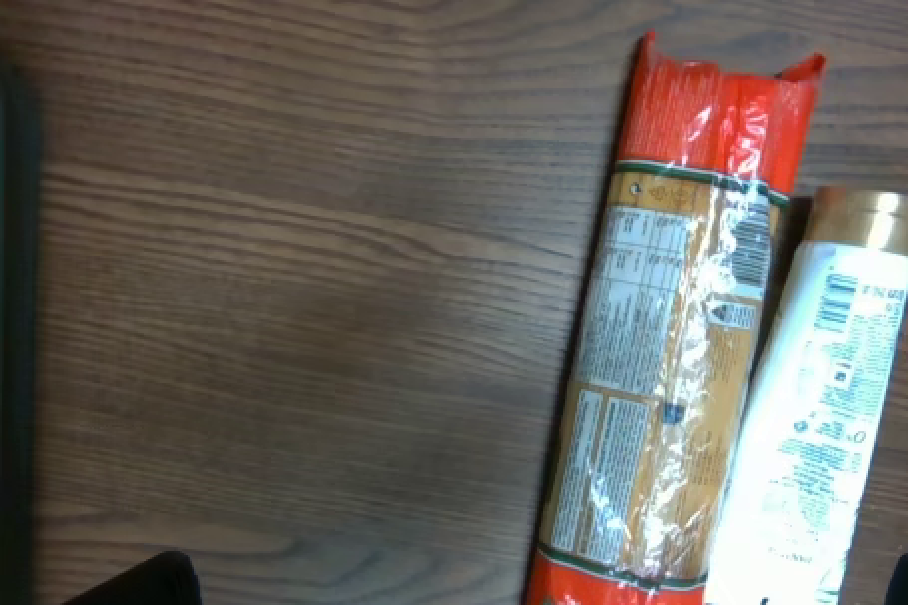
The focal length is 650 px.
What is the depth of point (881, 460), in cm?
33.5
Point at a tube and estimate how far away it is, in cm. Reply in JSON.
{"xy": [813, 418], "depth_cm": 29.9}
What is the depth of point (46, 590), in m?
0.32
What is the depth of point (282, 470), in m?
0.32
